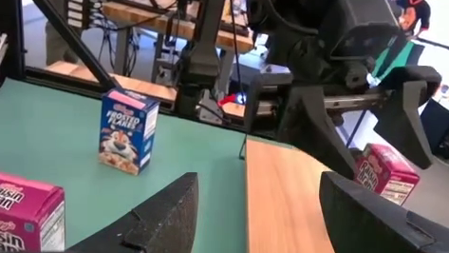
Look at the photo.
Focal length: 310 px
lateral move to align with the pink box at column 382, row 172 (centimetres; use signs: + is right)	17.0
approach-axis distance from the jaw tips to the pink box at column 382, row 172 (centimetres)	25.1
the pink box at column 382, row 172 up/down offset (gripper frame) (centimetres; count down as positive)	12.5
